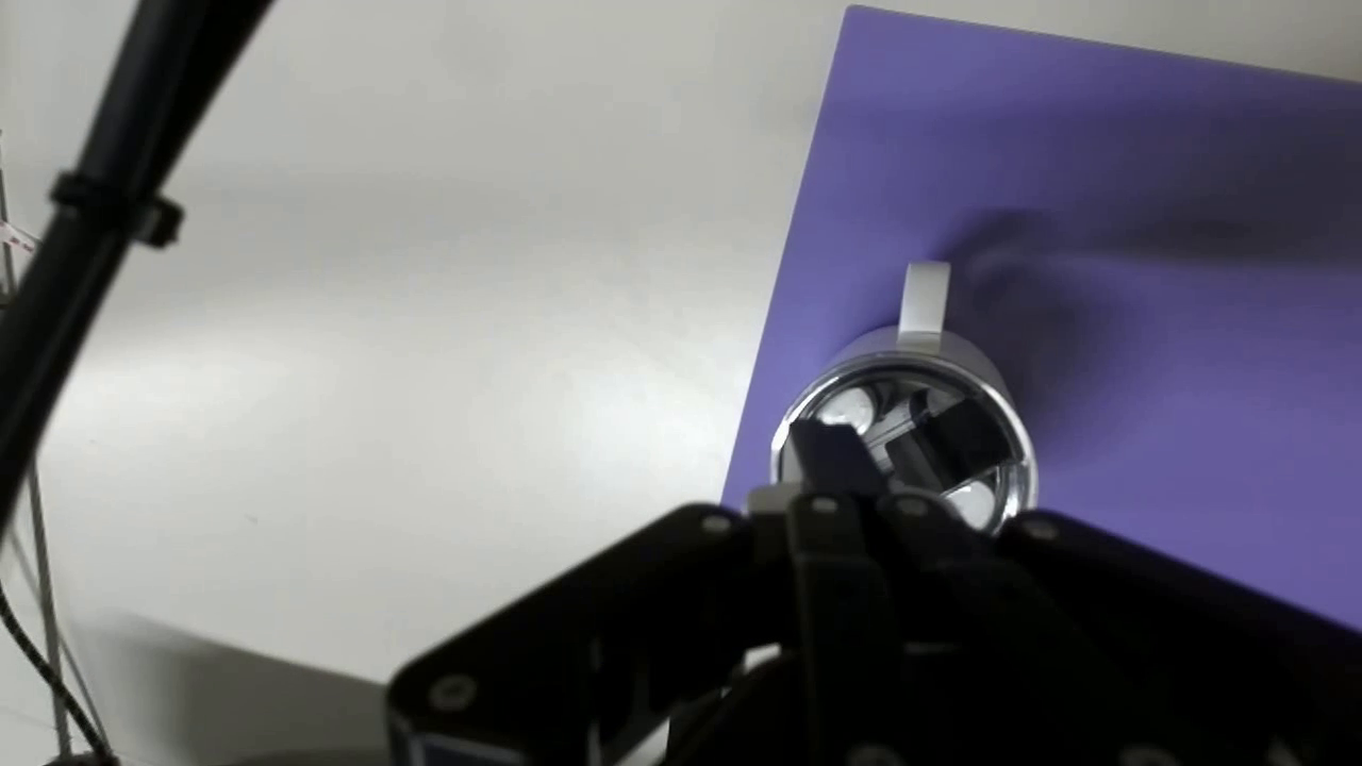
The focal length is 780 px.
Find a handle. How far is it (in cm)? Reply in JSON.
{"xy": [924, 298], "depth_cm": 26.5}
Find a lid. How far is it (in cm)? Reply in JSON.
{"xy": [914, 397], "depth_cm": 26.6}
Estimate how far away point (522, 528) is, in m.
0.431
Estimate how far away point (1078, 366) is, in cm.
33.0
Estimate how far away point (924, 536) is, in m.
0.119
